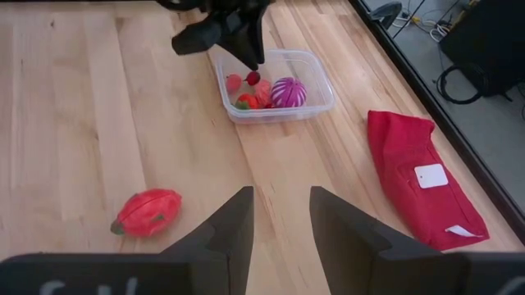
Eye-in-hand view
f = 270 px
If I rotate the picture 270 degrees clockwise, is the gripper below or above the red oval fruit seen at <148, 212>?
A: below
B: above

B

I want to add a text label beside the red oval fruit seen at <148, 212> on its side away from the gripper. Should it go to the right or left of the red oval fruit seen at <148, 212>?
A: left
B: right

A

